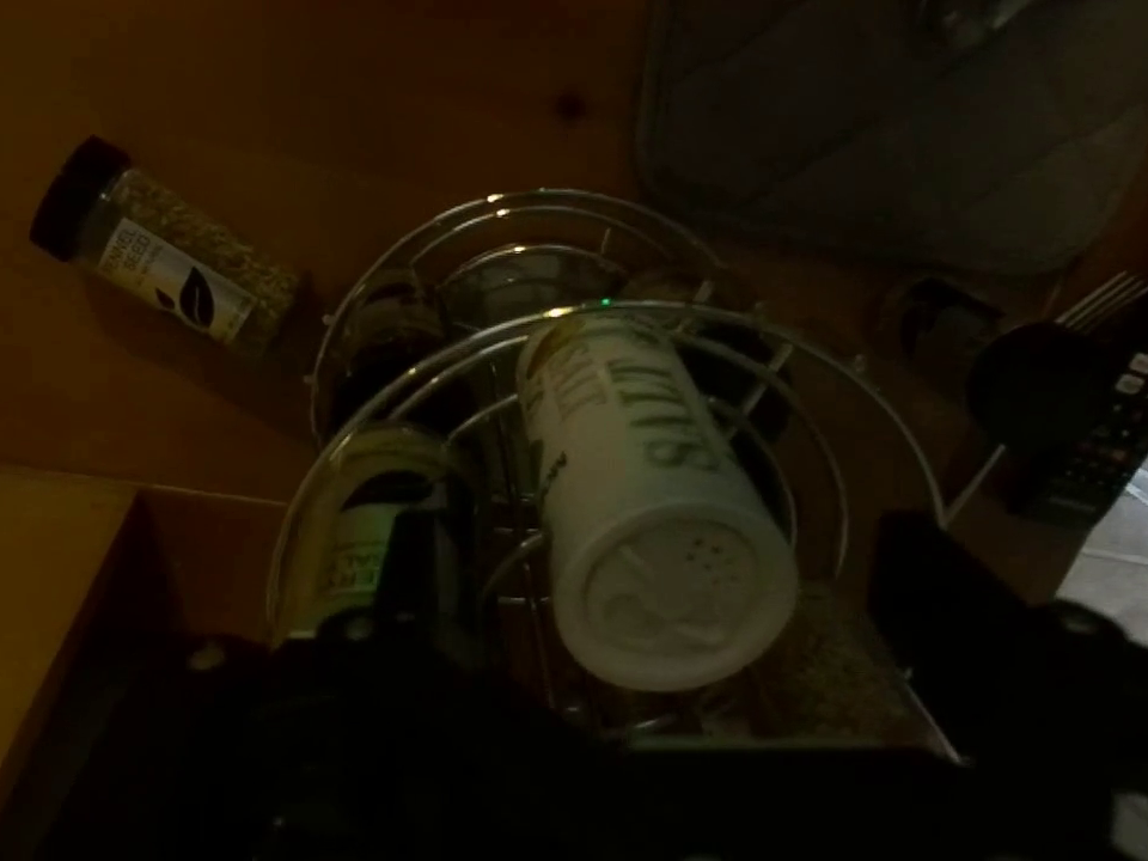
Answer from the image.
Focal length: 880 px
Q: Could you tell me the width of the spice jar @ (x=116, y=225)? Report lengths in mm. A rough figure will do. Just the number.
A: 37
